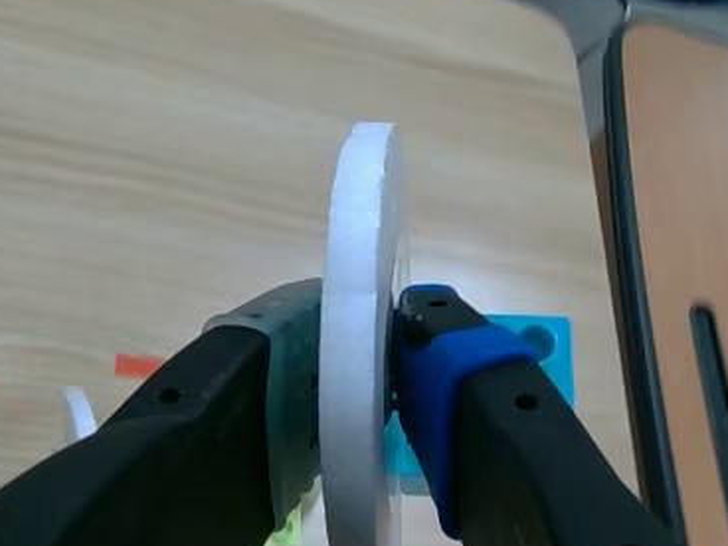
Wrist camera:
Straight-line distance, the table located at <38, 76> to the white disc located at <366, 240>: 14.4 inches.
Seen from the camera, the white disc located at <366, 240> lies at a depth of 3.8 inches.
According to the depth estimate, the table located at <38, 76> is 16.2 inches from the camera.
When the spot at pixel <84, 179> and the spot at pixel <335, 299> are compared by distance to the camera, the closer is the spot at pixel <335, 299>.
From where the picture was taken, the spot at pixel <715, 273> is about 19.8 inches away.
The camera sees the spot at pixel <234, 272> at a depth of 15.4 inches.
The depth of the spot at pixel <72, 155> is 15.5 inches.
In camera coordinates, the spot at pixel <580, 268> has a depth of 18.3 inches.
